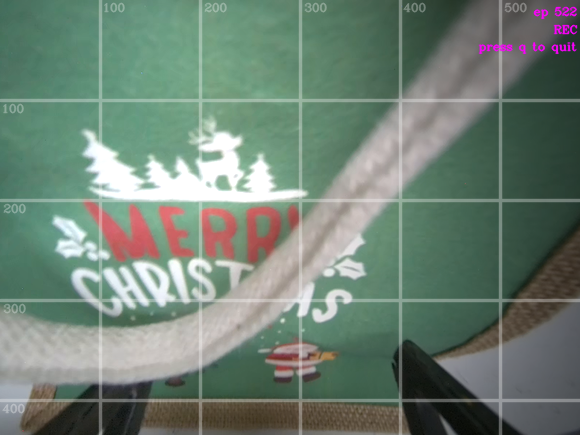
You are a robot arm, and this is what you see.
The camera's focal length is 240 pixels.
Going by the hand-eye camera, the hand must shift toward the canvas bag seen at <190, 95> up.
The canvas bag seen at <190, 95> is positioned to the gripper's left.
